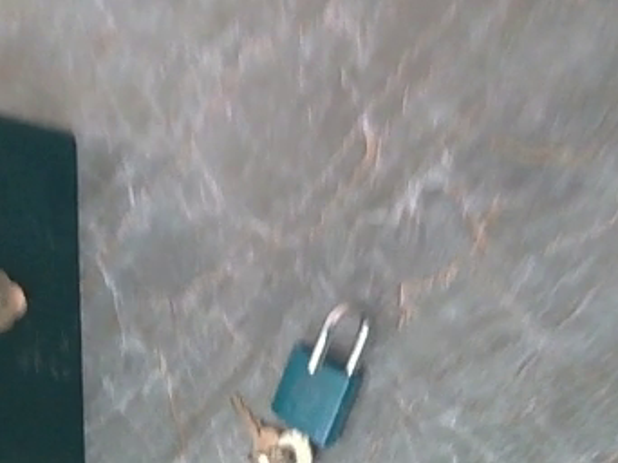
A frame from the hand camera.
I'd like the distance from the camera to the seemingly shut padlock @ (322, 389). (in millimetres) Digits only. 225
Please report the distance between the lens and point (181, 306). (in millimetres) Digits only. 276
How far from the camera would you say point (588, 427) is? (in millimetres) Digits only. 188
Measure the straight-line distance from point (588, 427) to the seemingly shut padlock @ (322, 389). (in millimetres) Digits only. 78
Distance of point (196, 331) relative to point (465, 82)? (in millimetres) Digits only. 135
